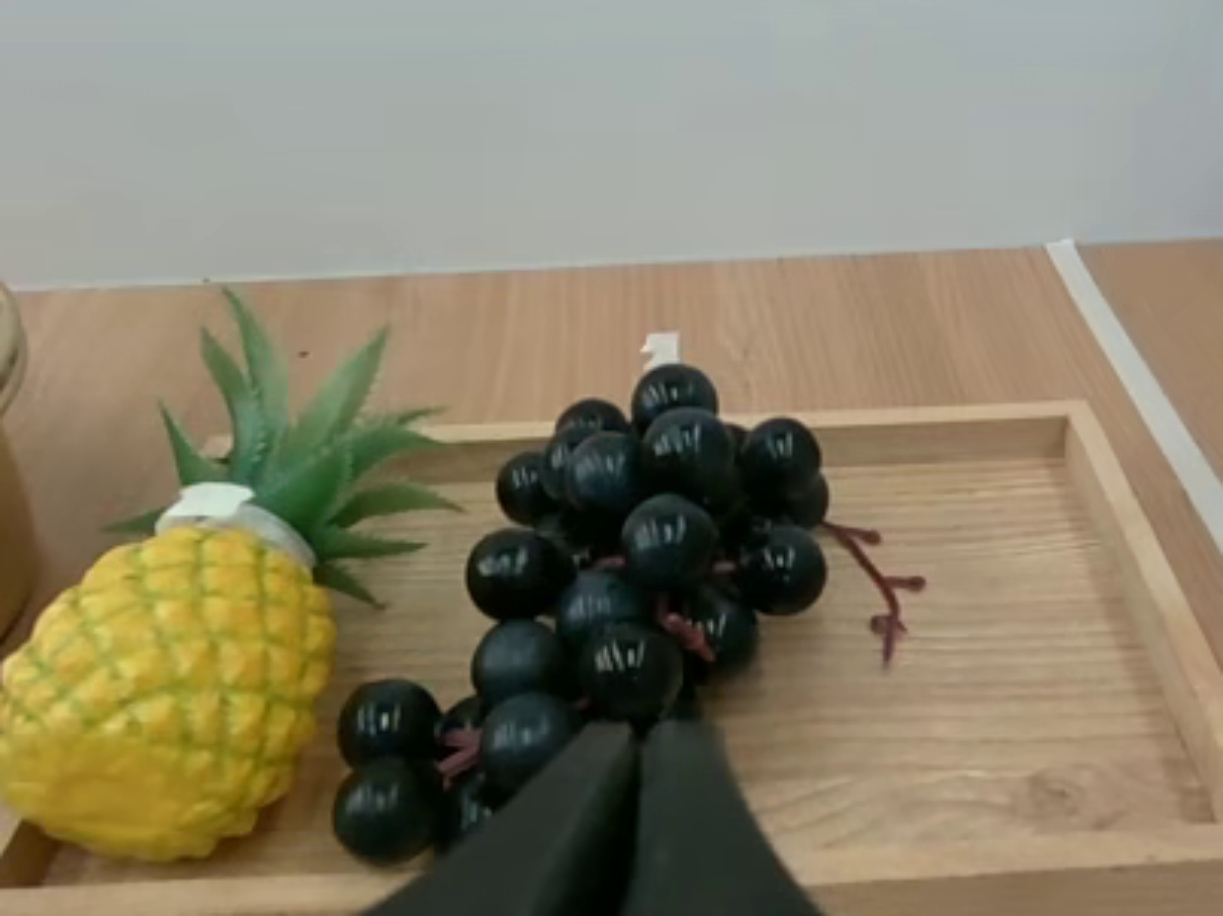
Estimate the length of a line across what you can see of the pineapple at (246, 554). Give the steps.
True span ≈ 13.4 cm
Edge pixels: (75, 841), (379, 334)
Span in the image = √((379 − 75)² + (841 − 334)²) = 591 px
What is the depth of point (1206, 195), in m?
0.481
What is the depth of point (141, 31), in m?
0.416
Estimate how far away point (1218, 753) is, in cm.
24.9
